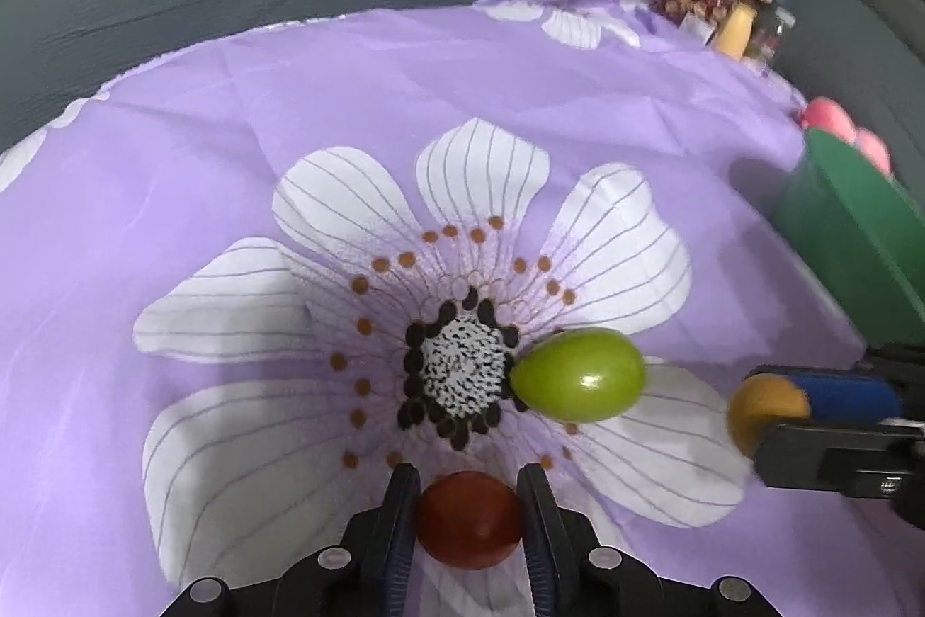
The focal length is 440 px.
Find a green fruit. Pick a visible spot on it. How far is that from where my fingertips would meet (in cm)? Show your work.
Where the fingertips would meet: at (470, 477), depth ≈ 13.1 cm
Green fruit: at (585, 375), depth ≈ 13.5 cm
Ahead = object depth - fingertip depth = 13.5 - 13.1 = 0.4 cm
Right of the fingertips ≈ 3.7 cm
Down from the fingertips ≈ -3.1 cm
Total distance = √(ahead² + right² + down²) = √(0.4² + 3.7² + (-3.1)²) = 4.8 cm
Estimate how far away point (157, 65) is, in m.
0.239
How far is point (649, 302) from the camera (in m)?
0.171
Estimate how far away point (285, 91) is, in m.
0.217
